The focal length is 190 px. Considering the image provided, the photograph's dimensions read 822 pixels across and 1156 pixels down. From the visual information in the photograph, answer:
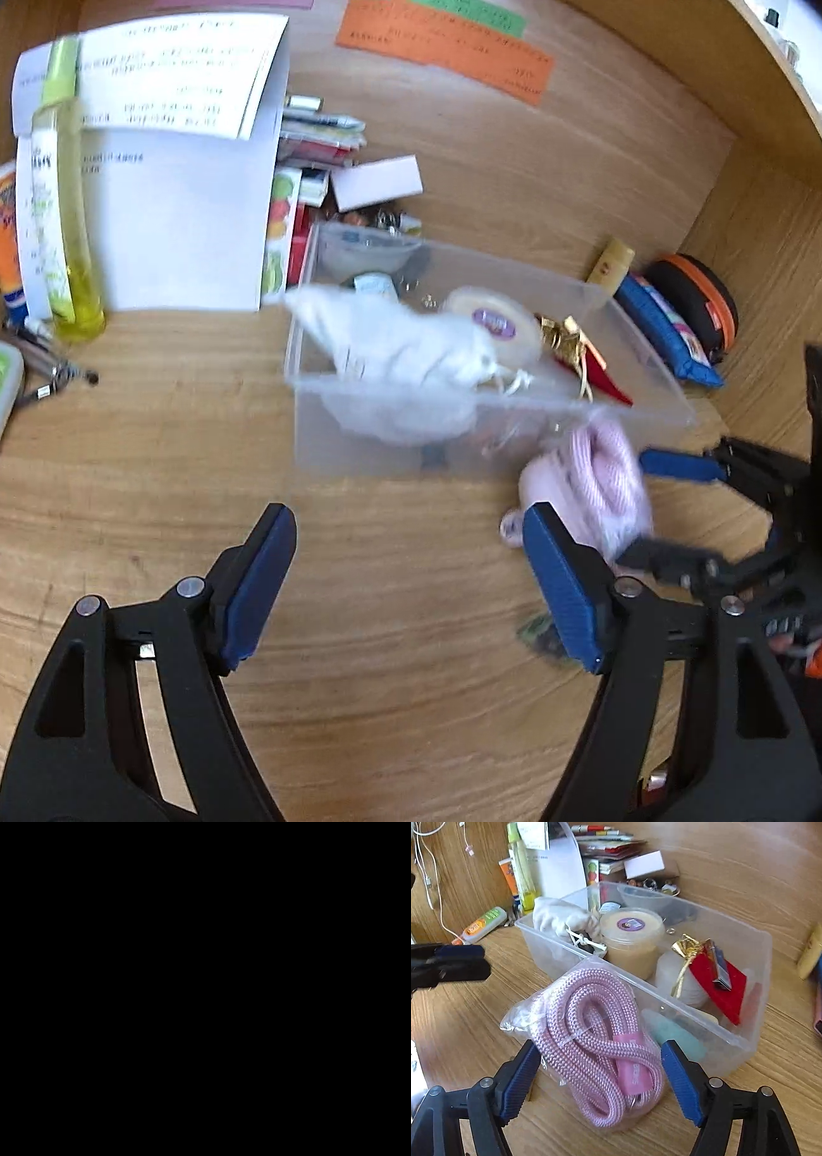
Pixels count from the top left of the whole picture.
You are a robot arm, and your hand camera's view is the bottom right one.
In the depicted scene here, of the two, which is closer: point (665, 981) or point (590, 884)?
point (665, 981)

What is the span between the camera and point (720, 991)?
156 millimetres

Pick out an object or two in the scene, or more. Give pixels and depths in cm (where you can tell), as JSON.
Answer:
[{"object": "clear bin", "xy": [757, 986]}, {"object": "bagged pink rope", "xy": [600, 1034]}, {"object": "white drawstring pouch", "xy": [559, 916], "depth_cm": 17.0}, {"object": "red card", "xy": [732, 1002], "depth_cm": 15.6}, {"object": "small beige tube", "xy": [812, 951]}, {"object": "small blue packet", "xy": [718, 968], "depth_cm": 15.7}]

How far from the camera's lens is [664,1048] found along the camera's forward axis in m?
0.11

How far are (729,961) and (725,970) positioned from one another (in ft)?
0.24

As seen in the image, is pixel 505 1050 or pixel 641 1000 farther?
pixel 505 1050

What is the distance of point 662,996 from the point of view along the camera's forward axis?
0.12 metres

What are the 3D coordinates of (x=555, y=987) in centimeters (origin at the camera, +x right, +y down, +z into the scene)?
(-3.5, -0.1, 10.9)

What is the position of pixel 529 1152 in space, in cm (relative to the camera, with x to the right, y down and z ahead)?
(-6.8, 13.4, 10.4)

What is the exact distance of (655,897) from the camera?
0.24 metres

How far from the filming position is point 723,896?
0.29 metres

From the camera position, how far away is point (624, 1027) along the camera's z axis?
0.13 m

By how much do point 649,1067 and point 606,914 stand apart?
0.537 feet

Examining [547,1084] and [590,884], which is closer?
[547,1084]

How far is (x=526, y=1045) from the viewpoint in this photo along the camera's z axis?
0.10m

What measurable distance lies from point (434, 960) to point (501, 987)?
0.487 ft

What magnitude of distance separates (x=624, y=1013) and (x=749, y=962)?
18.6cm

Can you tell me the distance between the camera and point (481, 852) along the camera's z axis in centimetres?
27.4
